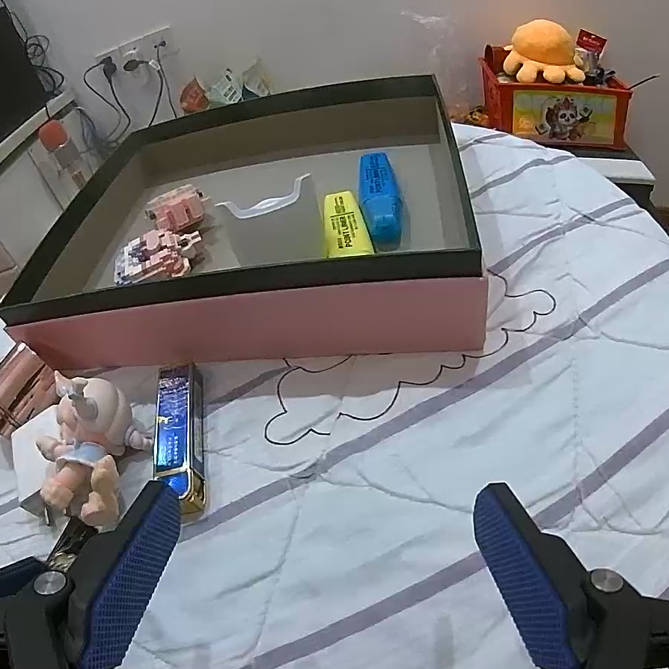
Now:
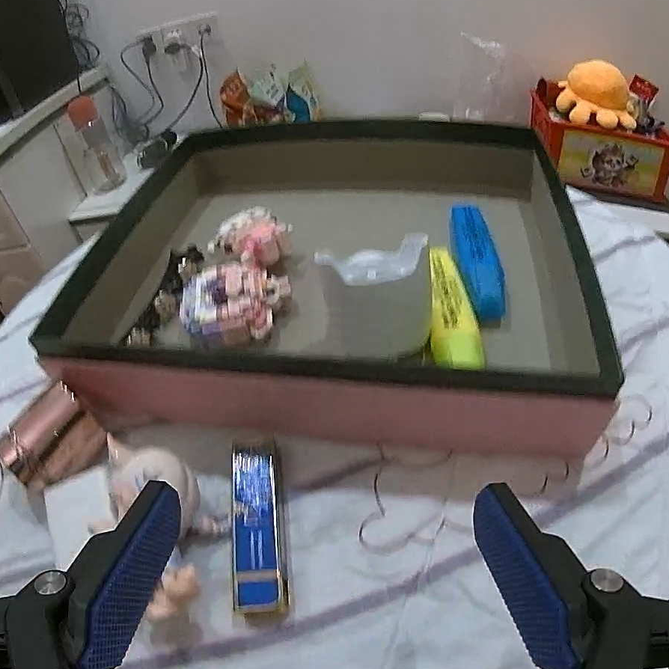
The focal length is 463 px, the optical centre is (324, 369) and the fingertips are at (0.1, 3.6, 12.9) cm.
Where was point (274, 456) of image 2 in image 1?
[192, 375]
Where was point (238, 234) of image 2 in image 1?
[161, 204]
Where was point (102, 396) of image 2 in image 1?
[58, 351]
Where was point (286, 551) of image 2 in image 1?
[203, 455]
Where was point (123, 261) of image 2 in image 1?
[77, 245]
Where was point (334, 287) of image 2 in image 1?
[231, 225]
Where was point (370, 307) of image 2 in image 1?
[262, 237]
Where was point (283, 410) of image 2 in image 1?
[198, 334]
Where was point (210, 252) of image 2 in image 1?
[143, 226]
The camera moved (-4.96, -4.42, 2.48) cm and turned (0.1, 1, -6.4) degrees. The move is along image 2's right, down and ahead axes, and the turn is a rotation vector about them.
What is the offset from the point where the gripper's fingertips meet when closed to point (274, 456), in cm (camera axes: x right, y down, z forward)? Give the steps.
Same point in image 1: (192, 375)
Lens distortion: small
Without the rotation = (192, 375) rotated by (-0.1, -1, 6.4) degrees = (183, 361)
Disparity in y = 361 - 456 = -95 px
Pixels from centre = 361 - 369 = -8 px
Depth = (focal length * move down - pixels from centre * move ahead) / disparity = (463 * (-4.42) - (-8) * 2.48) / (-95) = (-2046.46 - (-19.84)) / (-95) = -2026.62 / (-95) = 21.3 cm
Right of the camera = (x - centre x) * depth / focal length = (274 - 324) * 21.3 / 463 = -2.3 cm
Down from the camera = (y - centre y) * depth / focal length = (456 - 369) * 21.3 / 463 = 4.0 cm
Offset = (right, down, depth) - fingertips = (-2.3, 4.0, 21.3) - (0.1, 3.6, 12.9) = (-2.4, 0.4, 8.4) cm
Would the fingertips close on that exact spot? no
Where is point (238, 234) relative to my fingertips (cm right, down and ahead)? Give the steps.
Same point in image 1: (161, 204)
Lens distortion: too large to triangulate
Depth: about 27.7 cm
Right of the camera: about -5.4 cm
Down from the camera: about -8.5 cm
Offset = (right, down, depth) - fingertips = (-5.4, -8.5, 27.7) - (0.1, 3.6, 12.9) = (-5.5, -12.1, 14.8) cm
Would the fingertips close on that exact spot? no
